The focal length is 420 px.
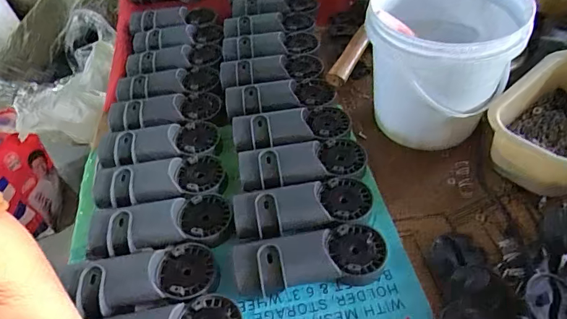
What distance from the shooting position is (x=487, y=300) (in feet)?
1.337

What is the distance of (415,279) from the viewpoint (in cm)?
44.6

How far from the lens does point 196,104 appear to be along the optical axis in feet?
2.101

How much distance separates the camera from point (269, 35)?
28.65 inches

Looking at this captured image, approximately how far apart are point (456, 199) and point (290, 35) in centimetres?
41.1

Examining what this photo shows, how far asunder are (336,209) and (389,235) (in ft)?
0.218

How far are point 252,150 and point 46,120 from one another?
779mm

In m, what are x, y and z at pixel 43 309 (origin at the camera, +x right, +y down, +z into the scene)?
(-0.149, 0.093, 0.261)

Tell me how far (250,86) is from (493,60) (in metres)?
0.330

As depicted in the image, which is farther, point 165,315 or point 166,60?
point 166,60

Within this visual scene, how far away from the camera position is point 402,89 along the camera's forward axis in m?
0.492

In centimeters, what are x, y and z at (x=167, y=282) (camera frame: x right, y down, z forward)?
(-12.4, 13.2, 44.8)

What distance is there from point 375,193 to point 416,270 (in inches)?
4.18

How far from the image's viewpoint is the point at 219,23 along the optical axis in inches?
31.34

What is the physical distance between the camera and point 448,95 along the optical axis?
0.482 metres

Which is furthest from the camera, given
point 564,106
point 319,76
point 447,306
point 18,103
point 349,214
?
point 18,103

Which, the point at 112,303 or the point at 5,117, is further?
the point at 5,117

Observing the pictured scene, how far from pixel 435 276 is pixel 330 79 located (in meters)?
0.325

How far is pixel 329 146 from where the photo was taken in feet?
1.846

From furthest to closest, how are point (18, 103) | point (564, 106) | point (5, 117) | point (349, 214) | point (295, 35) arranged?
point (5, 117)
point (18, 103)
point (295, 35)
point (564, 106)
point (349, 214)

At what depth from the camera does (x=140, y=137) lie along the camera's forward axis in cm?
58.3

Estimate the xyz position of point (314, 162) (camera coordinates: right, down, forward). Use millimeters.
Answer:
(39, 4, 534)

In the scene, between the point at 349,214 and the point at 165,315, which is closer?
the point at 165,315
